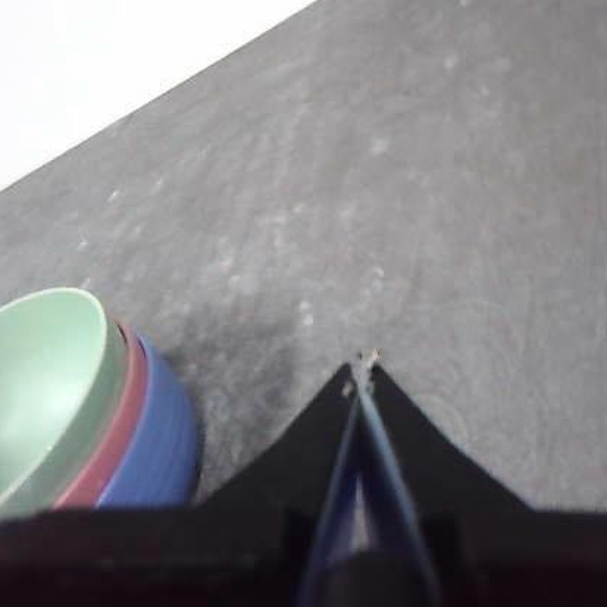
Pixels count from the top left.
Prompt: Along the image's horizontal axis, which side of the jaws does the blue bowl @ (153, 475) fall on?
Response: Left.

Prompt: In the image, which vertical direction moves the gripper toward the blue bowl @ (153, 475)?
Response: Down.

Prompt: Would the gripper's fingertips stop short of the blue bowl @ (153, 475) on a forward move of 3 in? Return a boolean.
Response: True

